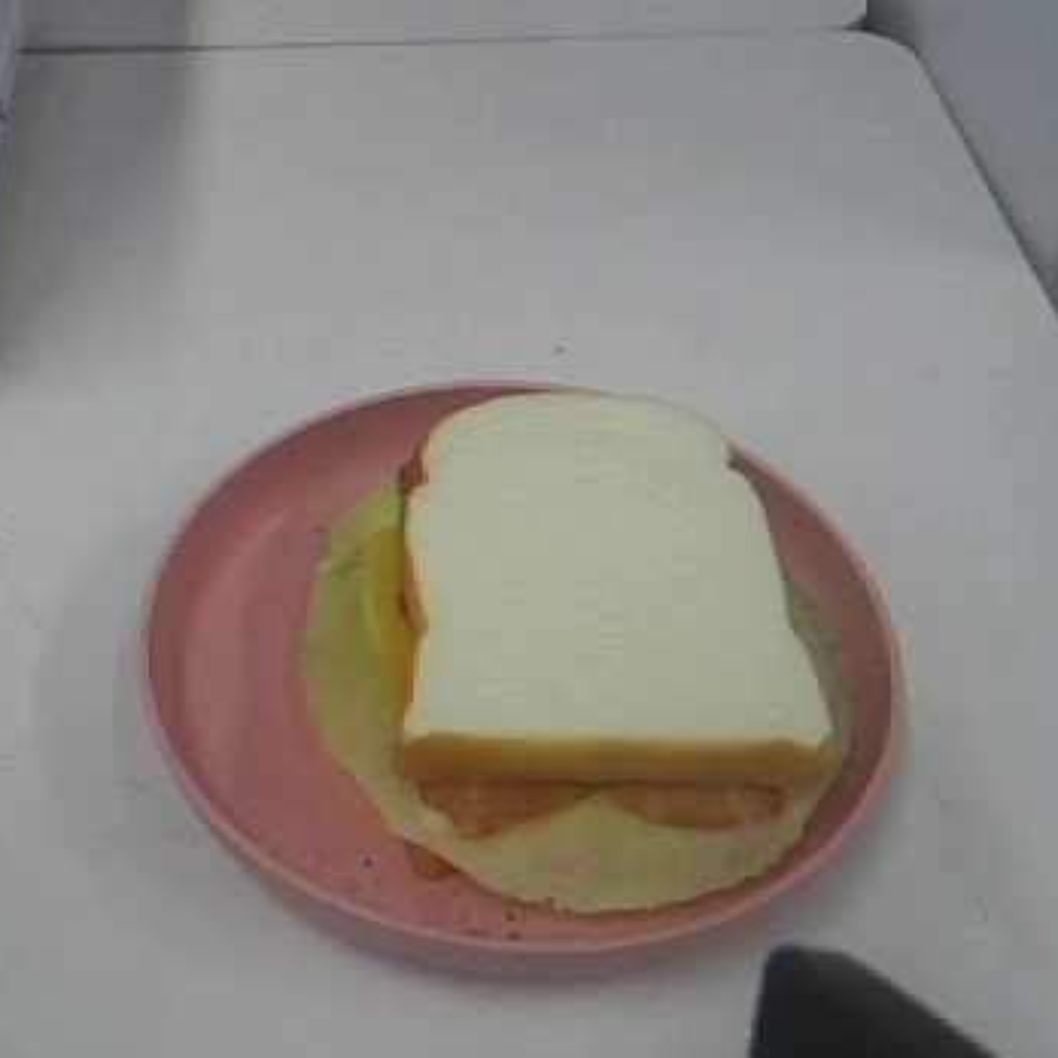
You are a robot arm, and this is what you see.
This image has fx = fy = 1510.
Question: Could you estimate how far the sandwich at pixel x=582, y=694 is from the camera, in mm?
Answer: 382 millimetres.

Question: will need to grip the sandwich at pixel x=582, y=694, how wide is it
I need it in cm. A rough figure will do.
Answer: 13 centimetres.

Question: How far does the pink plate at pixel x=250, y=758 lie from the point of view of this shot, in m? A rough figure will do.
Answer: 0.43 metres.

